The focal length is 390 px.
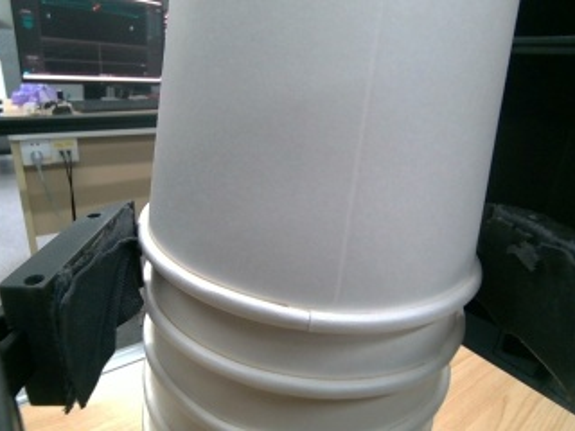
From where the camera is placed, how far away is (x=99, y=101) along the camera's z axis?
156.0 centimetres

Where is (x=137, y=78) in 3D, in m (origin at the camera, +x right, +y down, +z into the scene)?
(-0.671, -0.615, 1.707)

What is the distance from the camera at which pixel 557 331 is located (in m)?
0.078

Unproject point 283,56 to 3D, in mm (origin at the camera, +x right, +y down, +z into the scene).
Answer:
(-1, -20, 50)

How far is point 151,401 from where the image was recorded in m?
0.085

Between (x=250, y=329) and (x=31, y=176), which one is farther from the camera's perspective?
(x=31, y=176)

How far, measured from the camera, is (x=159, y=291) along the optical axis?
0.072m

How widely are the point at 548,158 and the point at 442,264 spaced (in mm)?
1091

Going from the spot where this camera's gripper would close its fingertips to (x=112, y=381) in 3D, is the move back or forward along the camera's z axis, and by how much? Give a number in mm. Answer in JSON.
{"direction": "forward", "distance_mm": 273}

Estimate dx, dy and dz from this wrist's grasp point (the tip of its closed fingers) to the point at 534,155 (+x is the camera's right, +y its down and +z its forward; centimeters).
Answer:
(60.7, -15.7, 87.8)

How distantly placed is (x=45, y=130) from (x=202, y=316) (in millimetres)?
1052

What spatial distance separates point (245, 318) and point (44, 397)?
0.138 feet

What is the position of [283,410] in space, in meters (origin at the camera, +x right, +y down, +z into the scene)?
(-0.001, 0.033, 0.066)

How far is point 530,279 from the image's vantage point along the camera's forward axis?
8.3 centimetres

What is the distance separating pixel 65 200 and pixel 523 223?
150.8 cm

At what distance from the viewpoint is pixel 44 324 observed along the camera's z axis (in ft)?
0.208

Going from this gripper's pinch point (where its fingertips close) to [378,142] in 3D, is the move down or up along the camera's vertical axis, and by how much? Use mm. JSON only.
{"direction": "up", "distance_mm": 17}

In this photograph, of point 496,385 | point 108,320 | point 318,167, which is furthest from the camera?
point 496,385

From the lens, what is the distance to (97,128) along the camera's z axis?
993 mm

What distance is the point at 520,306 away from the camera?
0.085 m

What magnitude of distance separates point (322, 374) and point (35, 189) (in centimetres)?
149.3

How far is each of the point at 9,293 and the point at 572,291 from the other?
10.1 cm

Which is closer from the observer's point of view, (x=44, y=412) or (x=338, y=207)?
(x=338, y=207)

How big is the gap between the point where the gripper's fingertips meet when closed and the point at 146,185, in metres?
1.524

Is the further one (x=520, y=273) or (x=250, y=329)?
(x=520, y=273)

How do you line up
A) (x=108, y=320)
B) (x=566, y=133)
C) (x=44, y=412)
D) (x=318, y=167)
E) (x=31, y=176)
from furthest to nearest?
(x=31, y=176), (x=566, y=133), (x=44, y=412), (x=108, y=320), (x=318, y=167)

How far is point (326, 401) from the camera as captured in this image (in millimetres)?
66
